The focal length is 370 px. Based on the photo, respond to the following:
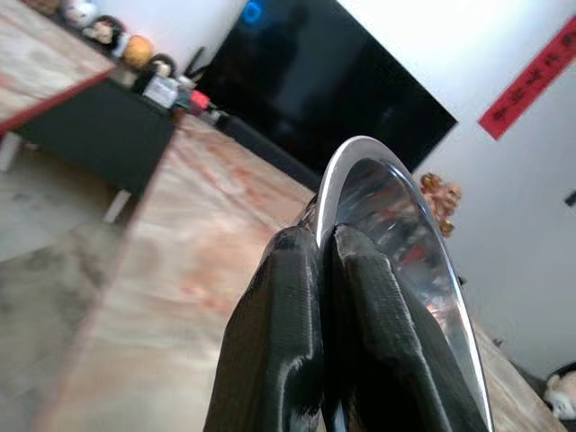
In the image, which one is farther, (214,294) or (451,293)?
(214,294)

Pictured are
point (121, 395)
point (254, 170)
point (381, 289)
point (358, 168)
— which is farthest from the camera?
point (254, 170)

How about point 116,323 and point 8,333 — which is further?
point 8,333

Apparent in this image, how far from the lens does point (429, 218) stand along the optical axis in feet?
0.670

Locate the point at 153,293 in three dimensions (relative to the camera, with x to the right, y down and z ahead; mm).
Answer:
(-108, 59, 287)

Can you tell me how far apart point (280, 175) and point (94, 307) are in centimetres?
65.1

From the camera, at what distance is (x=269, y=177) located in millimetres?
809

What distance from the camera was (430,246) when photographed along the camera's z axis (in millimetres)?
203

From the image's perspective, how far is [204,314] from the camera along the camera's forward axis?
1.006 ft

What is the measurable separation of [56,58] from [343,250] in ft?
2.094

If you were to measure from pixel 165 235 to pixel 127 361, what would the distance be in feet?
0.526

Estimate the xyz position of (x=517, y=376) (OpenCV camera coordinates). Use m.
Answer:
(0.526, 0.368, 0.848)

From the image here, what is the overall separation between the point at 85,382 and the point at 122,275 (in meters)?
0.097

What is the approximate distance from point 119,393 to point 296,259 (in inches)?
7.25

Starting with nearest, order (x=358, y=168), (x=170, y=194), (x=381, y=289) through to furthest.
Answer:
(x=381, y=289), (x=358, y=168), (x=170, y=194)

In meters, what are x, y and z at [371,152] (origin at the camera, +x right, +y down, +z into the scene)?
(0.034, -0.028, 0.156)

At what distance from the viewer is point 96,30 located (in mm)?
1290

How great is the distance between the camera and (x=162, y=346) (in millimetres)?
250

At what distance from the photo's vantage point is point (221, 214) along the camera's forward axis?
49.5 cm

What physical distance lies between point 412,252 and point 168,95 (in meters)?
1.217

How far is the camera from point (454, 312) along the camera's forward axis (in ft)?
0.663

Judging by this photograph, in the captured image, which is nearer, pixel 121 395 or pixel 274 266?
pixel 274 266

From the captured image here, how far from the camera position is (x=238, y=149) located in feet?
2.701
